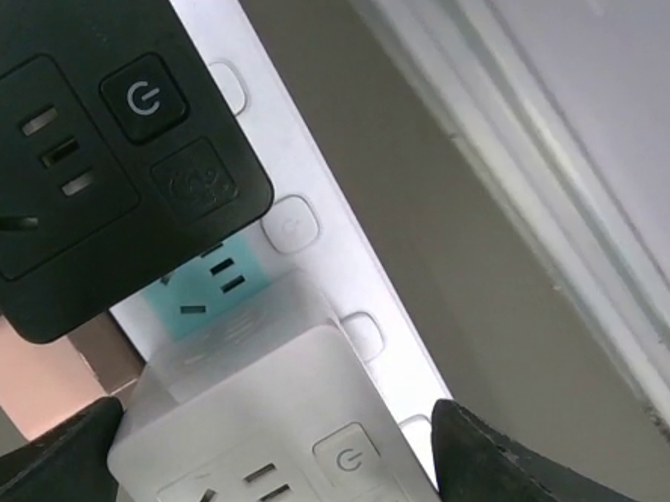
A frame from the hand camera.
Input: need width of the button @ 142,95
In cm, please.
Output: 1.3 centimeters
